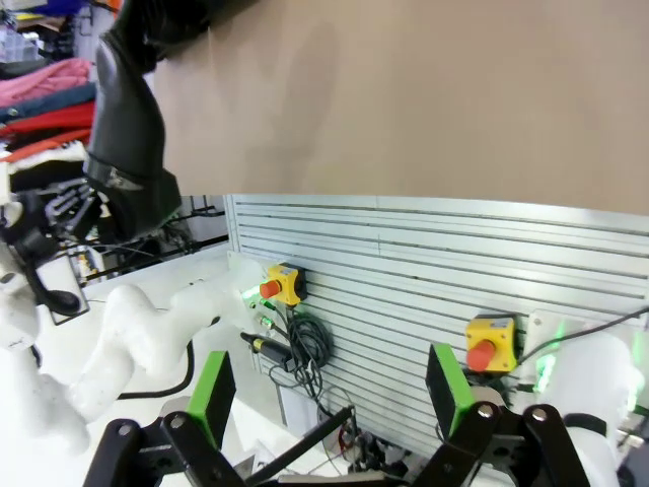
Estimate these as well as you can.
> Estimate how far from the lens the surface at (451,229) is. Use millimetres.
~574 mm
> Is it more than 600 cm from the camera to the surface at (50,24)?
No
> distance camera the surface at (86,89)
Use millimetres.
~1537 mm
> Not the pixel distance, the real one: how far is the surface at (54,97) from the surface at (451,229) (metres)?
~1.964 m
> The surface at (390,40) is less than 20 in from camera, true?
Yes
